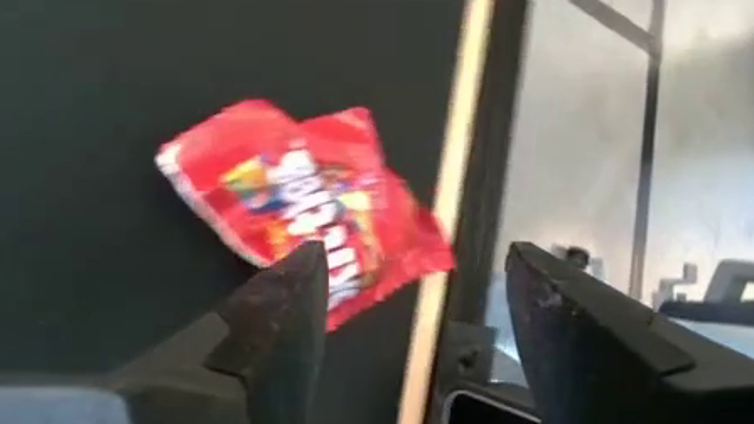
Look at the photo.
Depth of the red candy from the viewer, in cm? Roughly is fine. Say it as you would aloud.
thirteen centimetres
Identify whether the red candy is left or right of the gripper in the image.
left
